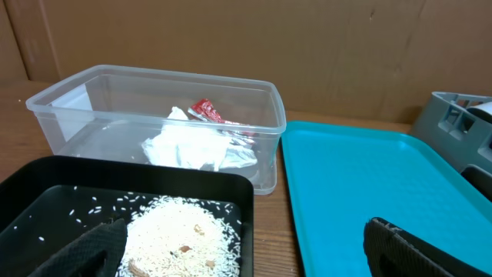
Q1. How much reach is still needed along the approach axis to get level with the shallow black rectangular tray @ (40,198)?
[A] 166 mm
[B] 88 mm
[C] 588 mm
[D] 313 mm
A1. A

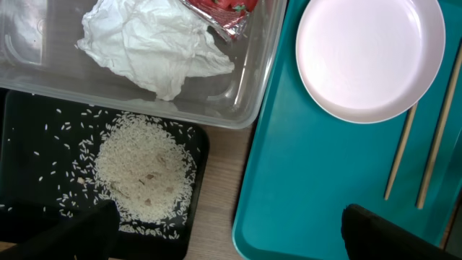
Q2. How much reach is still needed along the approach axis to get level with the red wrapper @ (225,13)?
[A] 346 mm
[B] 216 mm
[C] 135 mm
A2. B

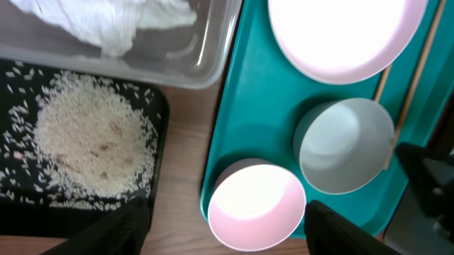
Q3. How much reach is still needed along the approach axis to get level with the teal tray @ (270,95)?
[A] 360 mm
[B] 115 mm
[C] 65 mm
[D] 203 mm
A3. D

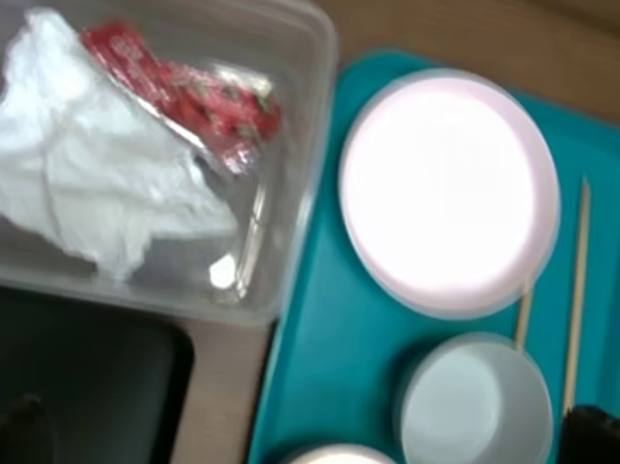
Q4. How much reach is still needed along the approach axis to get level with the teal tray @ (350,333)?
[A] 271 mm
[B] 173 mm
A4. A

